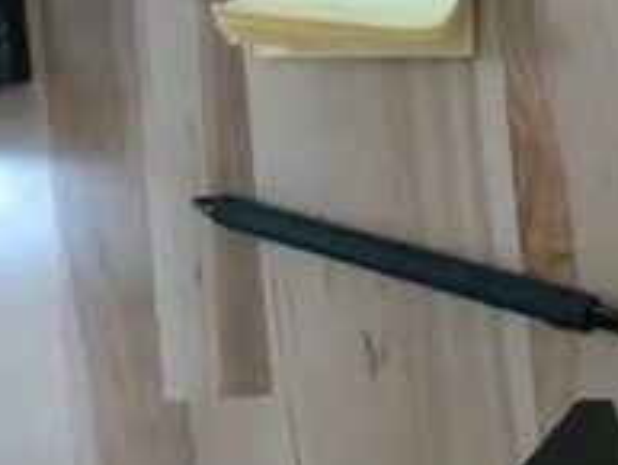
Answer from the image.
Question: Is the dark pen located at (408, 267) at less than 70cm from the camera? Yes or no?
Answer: yes

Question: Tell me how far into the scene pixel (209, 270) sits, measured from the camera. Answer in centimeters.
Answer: Pixel (209, 270) sits about 33.9cm away.

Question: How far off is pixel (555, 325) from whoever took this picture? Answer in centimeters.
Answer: Its depth is about 26.1cm.

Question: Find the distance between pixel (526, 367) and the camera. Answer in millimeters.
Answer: Around 270mm.

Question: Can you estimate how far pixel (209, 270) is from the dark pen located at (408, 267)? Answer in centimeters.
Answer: Estimated: 7.6cm.

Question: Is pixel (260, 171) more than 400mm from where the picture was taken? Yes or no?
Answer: no

